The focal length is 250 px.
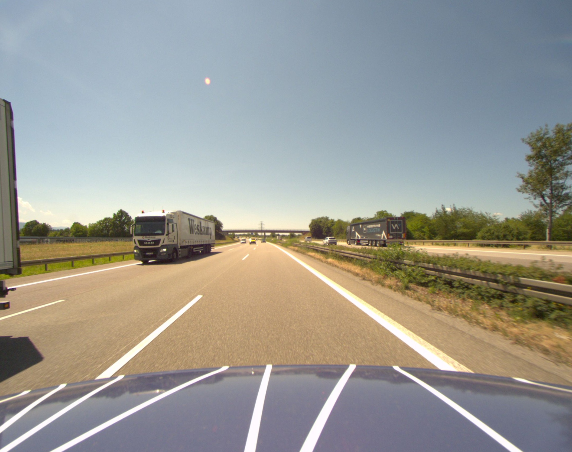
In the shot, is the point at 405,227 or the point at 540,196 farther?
the point at 405,227

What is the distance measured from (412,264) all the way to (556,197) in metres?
28.5

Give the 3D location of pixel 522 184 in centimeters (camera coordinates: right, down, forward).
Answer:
(2261, -384, 2567)

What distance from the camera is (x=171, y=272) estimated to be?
12.8m

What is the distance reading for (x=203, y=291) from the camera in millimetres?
7756

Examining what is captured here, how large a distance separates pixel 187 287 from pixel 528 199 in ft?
103

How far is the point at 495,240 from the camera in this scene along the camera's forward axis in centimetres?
2827

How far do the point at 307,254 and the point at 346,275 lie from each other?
12.2 m

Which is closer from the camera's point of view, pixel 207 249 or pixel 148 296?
pixel 148 296

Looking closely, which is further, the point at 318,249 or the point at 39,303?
the point at 318,249

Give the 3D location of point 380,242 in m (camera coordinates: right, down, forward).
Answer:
(13.03, 2.39, 35.49)

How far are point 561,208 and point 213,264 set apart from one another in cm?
3067

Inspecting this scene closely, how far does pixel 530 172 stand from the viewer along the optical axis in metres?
24.2

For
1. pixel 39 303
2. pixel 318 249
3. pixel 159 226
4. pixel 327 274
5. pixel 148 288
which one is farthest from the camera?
pixel 318 249

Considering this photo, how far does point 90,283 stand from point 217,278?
5295 mm

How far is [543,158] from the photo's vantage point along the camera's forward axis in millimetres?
24173

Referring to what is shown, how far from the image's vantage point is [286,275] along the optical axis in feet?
34.8

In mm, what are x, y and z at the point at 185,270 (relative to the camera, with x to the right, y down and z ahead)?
(-5560, 2478, 13102)

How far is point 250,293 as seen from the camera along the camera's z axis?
24.0 feet

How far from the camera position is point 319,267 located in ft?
42.9

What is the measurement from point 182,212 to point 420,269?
17.8m

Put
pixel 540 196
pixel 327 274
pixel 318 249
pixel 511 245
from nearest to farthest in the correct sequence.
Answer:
1. pixel 327 274
2. pixel 318 249
3. pixel 540 196
4. pixel 511 245

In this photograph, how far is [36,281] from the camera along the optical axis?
10558 millimetres
